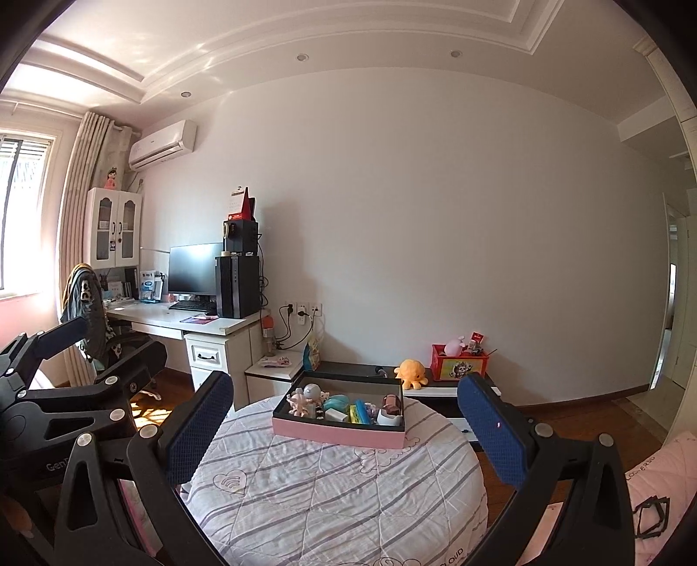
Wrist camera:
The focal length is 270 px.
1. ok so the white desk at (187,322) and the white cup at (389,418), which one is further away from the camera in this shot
the white desk
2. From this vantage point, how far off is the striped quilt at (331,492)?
about 1.2 feet
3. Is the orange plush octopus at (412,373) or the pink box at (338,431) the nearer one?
the pink box
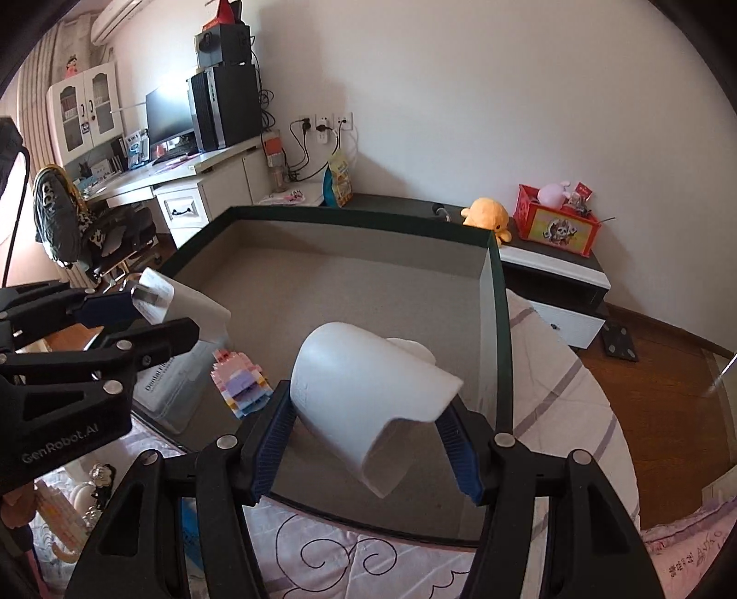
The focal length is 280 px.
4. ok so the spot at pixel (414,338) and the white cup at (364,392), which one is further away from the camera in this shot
the spot at pixel (414,338)
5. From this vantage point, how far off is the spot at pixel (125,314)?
about 0.4 feet
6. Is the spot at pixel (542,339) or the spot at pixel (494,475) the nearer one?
the spot at pixel (494,475)
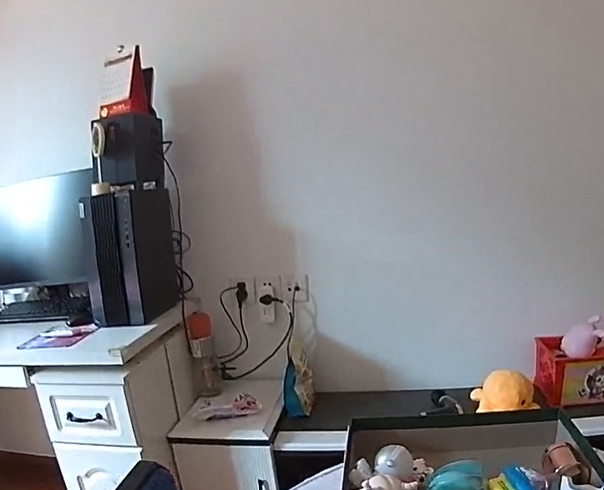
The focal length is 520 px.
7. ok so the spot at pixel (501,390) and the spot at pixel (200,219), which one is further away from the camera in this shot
the spot at pixel (200,219)
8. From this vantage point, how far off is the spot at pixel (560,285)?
about 4.9 feet
